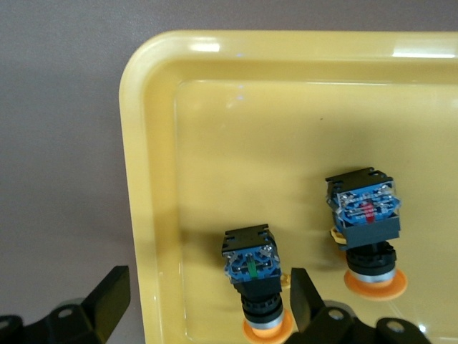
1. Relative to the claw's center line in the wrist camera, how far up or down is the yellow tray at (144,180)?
Up by 2.2 inches
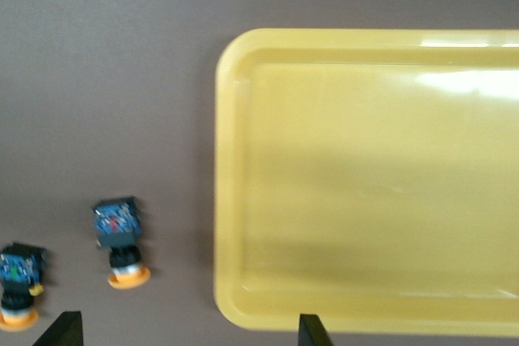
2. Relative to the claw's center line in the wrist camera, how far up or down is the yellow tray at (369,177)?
Up by 1.9 inches
